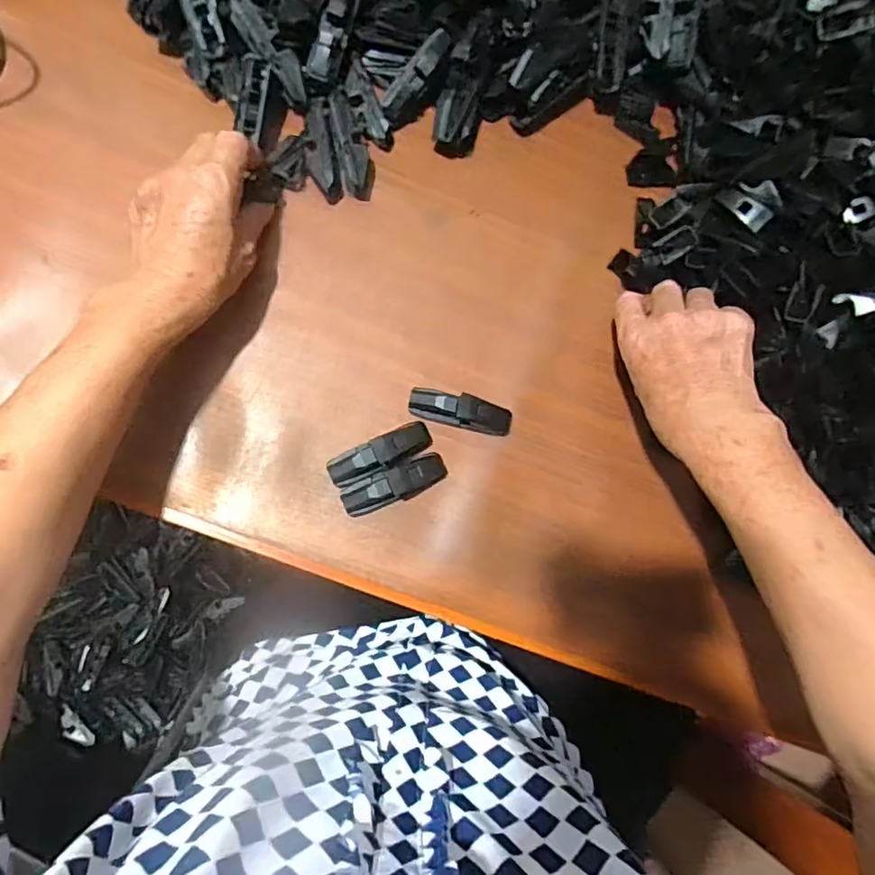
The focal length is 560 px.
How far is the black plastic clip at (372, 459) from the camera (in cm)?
38.8
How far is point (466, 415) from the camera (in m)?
0.388
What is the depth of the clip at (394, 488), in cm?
38.8
